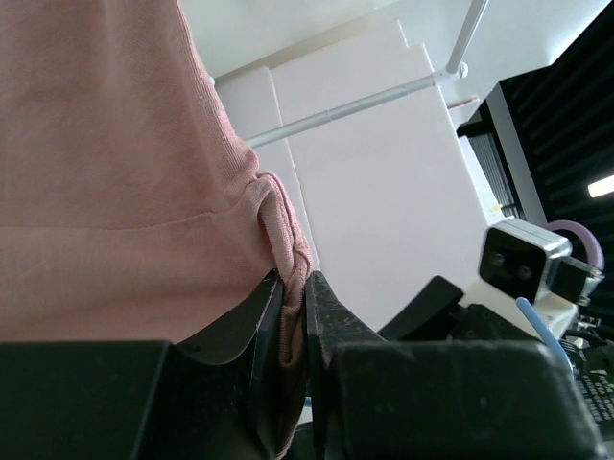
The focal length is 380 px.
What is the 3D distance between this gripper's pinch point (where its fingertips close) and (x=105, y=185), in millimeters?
92

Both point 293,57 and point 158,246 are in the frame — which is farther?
point 293,57

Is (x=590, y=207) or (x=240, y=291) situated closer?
(x=240, y=291)

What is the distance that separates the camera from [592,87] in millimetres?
2574

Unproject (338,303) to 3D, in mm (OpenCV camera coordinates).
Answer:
(8, 19, 104)

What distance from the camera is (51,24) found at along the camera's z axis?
0.17 metres

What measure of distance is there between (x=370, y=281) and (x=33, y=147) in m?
0.73

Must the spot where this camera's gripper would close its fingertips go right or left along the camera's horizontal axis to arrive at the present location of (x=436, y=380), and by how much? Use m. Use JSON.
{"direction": "right", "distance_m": 0.017}

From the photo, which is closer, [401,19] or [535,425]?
[535,425]

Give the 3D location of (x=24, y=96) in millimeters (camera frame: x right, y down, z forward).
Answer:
(-132, -64, 171)

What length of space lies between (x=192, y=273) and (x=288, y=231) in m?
0.05

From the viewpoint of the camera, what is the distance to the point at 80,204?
0.16 meters

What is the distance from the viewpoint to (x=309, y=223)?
87.6 cm

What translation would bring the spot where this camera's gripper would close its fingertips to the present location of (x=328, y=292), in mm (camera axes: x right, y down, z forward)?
(12, 1, -36)

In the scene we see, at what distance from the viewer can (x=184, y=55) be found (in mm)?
147

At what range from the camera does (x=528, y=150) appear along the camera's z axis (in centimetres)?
349.9

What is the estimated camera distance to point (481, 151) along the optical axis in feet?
11.96

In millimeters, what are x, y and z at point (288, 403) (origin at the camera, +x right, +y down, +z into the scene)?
(-7, 52, 115)

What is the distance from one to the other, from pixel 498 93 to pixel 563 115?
84.1 centimetres

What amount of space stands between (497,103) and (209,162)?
4.16m

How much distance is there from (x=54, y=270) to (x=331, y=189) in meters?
0.74

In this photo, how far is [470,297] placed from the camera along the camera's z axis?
23.7 centimetres

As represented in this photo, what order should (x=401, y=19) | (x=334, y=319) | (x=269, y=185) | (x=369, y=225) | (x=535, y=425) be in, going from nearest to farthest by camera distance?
(x=535, y=425)
(x=334, y=319)
(x=269, y=185)
(x=369, y=225)
(x=401, y=19)

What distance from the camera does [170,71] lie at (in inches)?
6.00

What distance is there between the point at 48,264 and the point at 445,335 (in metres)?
0.21

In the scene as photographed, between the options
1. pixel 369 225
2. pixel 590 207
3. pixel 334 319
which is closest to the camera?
pixel 334 319

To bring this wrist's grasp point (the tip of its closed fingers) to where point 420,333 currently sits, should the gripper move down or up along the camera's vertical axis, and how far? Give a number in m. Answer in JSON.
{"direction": "down", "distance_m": 0.041}
